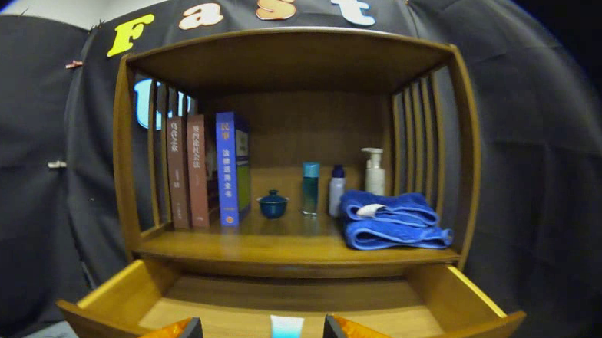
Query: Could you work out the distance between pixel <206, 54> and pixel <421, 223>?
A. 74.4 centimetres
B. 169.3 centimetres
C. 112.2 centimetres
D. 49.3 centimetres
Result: D
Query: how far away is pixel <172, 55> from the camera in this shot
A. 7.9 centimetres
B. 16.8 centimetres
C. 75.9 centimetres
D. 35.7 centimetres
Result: D
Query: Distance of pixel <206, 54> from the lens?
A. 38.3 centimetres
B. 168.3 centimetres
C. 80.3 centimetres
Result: A
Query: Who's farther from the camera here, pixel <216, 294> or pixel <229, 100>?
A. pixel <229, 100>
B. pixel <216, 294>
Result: A
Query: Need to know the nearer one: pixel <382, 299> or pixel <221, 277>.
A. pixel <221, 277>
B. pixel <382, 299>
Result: B
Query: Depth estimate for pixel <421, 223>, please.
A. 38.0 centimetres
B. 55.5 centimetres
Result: A
